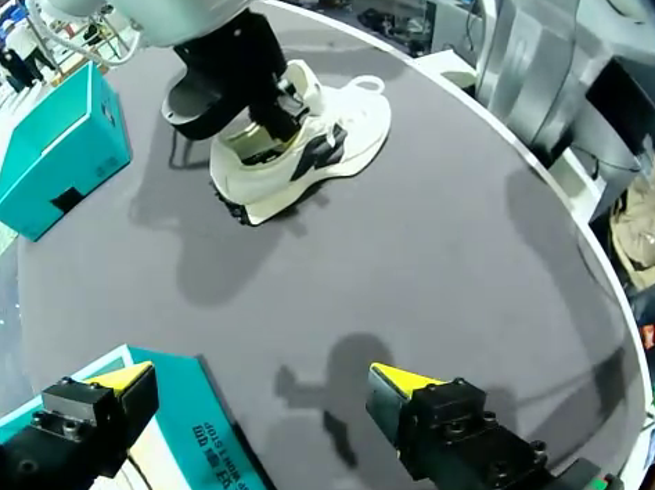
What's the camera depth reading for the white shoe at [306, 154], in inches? 13.3 inches
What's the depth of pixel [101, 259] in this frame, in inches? 14.4 inches
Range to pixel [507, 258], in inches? 14.0 inches
